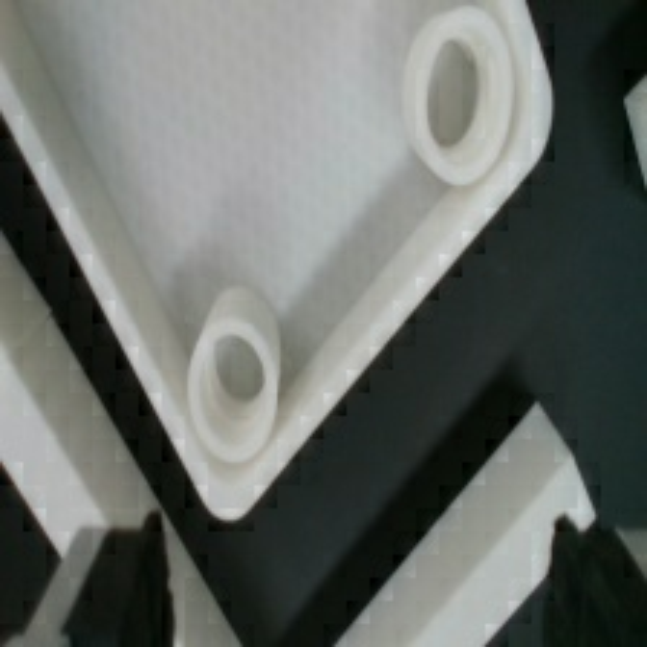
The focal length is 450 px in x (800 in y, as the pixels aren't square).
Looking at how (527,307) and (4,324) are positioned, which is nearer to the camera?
(4,324)

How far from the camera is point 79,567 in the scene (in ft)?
0.242

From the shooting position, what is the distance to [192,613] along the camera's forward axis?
0.627 ft

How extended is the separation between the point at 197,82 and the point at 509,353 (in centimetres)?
14.7

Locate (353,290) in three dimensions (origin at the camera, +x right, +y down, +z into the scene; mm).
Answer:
(11, -7, 194)

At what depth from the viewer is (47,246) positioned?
18.6cm

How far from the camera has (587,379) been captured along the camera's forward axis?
20.8 centimetres

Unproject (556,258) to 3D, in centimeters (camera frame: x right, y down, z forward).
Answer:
(9.9, -1.5, 19.8)

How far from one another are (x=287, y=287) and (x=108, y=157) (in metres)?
0.076

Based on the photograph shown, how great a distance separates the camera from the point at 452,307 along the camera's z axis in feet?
0.653

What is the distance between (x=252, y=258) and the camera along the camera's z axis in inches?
7.47

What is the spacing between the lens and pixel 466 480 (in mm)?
214

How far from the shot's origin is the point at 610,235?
0.648 feet

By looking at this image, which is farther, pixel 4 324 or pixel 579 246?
pixel 579 246

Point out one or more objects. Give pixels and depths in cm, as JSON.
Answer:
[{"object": "white strip", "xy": [478, 506], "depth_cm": 19.6}, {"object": "tabletop", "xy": [261, 174], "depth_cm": 18.4}]

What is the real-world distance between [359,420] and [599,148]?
0.393 ft

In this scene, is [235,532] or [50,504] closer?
[50,504]

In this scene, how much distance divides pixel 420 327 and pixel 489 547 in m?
0.058
